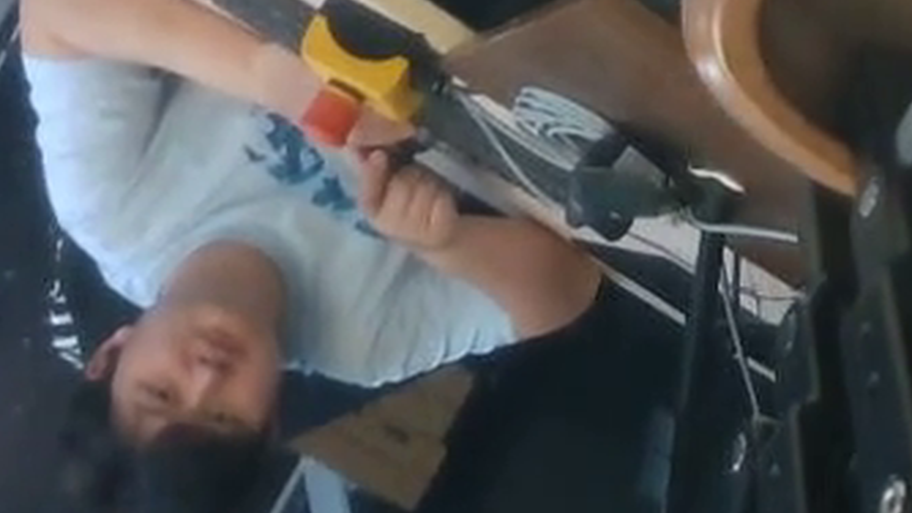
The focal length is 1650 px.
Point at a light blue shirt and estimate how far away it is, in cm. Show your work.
Pixel: (162, 167)
Edges: (39, 144), (512, 329)
Size in the image = √((512 − 39)² + (329 − 144)²) = 508 px
Real size ≈ 51.9 cm
Distance = focal length × real size / size in the image = 1650 × 51.9 / 508 = 168.6 cm
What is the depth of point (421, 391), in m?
3.465
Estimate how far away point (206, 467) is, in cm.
169.2
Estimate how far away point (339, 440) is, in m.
3.393
